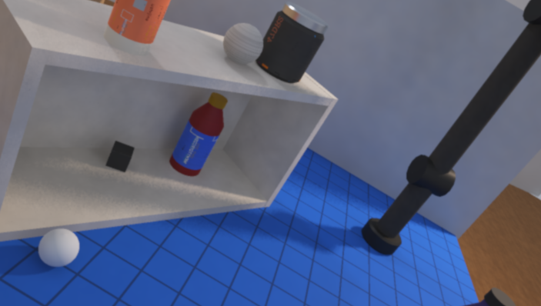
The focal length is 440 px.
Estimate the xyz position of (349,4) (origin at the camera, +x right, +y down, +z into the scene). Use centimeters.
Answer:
(18.6, -35.0, 104.7)

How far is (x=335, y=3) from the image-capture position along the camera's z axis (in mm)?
1052

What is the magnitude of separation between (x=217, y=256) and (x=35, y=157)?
29.6cm

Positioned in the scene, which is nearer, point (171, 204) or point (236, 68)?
point (236, 68)

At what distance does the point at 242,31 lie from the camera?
601mm

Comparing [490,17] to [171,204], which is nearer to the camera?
[171,204]

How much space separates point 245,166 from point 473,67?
23.34 inches

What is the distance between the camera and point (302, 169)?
3.483 feet

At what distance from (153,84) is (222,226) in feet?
0.833

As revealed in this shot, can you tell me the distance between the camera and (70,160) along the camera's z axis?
64.8 centimetres

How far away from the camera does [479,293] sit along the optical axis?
2.415m

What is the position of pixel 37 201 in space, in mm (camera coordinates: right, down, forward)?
(-294, 62, 552)

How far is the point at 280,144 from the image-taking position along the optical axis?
0.813 meters

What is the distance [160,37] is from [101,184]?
232 millimetres

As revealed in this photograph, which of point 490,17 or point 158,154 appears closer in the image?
point 158,154

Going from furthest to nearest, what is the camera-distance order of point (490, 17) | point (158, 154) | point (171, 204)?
point (490, 17), point (158, 154), point (171, 204)

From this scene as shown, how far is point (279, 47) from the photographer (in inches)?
25.54

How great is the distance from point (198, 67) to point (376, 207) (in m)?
0.696

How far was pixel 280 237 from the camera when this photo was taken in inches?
30.86

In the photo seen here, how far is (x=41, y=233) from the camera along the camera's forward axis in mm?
529

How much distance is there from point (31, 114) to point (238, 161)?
39.4cm

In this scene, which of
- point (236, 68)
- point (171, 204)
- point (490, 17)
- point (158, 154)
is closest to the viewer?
point (236, 68)

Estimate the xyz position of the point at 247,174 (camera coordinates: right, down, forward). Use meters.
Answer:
(-0.045, 0.041, 0.867)
